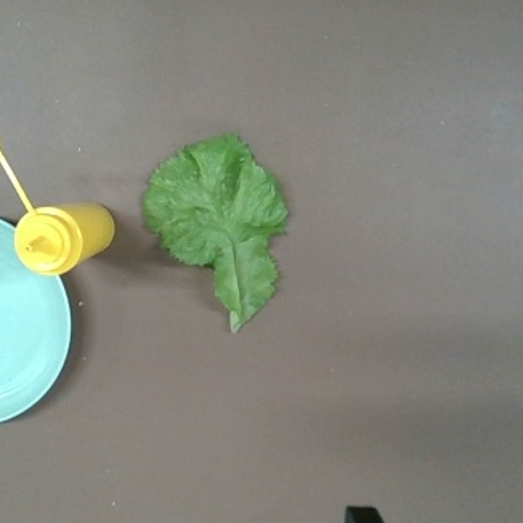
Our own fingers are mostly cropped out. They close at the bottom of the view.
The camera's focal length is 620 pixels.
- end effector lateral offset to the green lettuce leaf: right by 0.7 in
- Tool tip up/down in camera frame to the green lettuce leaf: up
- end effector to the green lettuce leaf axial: 15.5 in
